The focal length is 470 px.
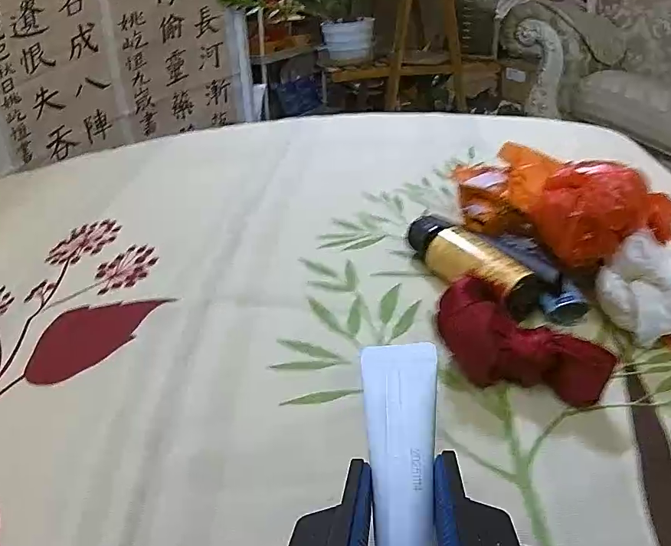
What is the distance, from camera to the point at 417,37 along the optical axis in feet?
4.377

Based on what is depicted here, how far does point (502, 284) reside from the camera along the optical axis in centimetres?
18.1

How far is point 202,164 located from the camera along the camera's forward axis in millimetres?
370

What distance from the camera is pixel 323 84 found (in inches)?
62.73

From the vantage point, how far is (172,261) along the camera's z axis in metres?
0.255

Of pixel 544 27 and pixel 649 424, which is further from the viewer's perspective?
pixel 544 27

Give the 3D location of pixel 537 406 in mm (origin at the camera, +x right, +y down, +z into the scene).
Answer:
(73, 47, 155)

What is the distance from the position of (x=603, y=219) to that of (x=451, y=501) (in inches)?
5.42

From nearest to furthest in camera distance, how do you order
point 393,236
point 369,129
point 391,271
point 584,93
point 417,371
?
point 417,371
point 391,271
point 393,236
point 369,129
point 584,93

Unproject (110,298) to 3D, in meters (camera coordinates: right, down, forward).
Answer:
(-0.122, 0.009, 0.234)

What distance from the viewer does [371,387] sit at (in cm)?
13.3

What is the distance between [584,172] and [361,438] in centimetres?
14.3

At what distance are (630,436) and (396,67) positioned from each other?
51.84 inches

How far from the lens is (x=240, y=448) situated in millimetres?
152

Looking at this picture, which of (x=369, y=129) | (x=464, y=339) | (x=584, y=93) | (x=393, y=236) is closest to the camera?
(x=464, y=339)

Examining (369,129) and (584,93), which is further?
(584,93)

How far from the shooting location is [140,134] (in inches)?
40.20

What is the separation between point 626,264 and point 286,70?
1506mm

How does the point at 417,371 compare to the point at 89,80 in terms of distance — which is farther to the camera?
the point at 89,80

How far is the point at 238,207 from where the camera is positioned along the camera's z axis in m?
0.298

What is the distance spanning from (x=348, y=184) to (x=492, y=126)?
178 millimetres

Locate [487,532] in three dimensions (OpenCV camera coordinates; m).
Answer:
(0.029, 0.049, 0.077)
